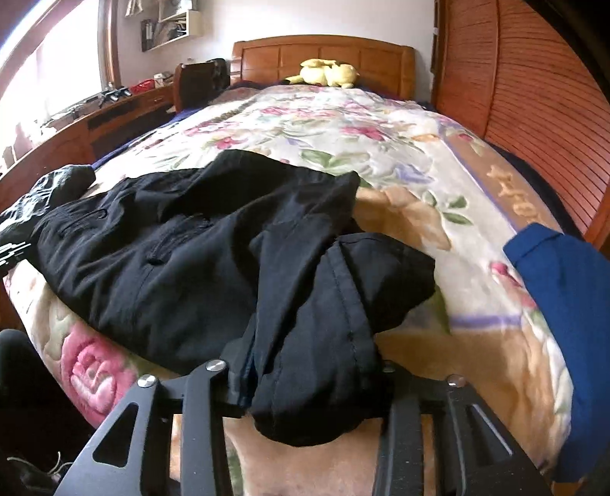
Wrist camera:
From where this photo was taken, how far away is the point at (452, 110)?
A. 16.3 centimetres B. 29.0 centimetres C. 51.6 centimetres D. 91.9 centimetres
D
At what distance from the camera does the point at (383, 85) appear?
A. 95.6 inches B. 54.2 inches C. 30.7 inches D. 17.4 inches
B
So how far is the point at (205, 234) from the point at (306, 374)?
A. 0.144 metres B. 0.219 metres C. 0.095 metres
A
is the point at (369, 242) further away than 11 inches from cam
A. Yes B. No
B
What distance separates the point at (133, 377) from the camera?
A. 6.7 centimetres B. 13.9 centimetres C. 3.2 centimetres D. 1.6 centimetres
B
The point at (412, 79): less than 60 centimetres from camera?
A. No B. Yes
A
